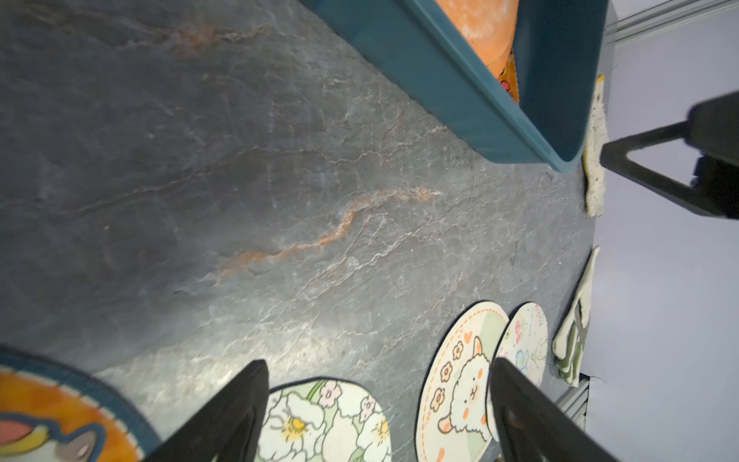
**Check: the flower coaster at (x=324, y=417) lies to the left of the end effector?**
yes

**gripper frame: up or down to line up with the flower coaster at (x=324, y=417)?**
down

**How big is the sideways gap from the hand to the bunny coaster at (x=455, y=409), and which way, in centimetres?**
right: 8.6 cm

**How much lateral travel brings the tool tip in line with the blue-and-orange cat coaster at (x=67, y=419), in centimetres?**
left: 11.9 cm

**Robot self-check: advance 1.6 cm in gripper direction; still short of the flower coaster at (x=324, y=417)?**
yes

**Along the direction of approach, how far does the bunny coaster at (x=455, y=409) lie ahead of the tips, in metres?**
about 0.094 m

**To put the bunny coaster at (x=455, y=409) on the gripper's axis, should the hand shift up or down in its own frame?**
down

